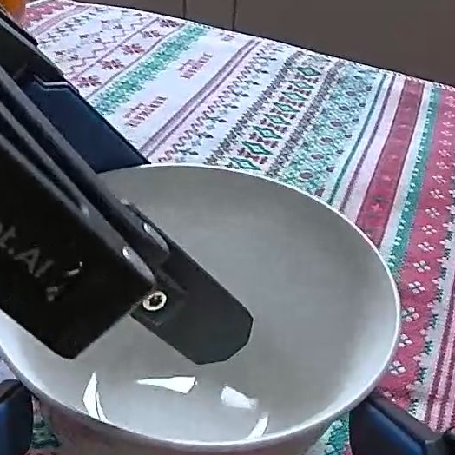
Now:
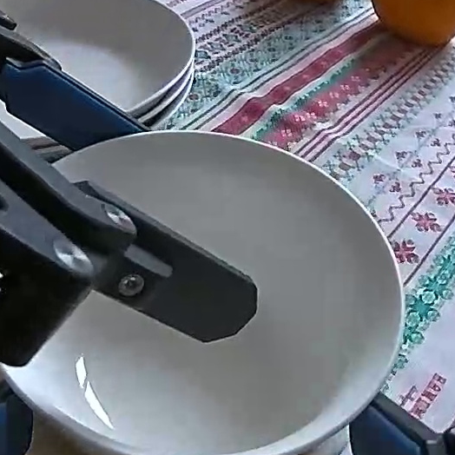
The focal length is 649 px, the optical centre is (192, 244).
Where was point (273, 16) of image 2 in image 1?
out of view
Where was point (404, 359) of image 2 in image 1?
out of view
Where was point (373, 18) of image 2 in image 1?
out of view
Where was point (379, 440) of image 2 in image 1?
on the gripper
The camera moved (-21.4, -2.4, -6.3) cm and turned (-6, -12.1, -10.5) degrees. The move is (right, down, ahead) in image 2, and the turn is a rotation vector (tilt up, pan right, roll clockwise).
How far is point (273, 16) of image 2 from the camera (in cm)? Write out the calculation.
In image 1: out of view, so can't triangulate
Estimated depth ≈ 48.7 cm
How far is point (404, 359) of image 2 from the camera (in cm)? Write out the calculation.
In image 1: out of view, so can't triangulate
Estimated depth ≈ 27.1 cm
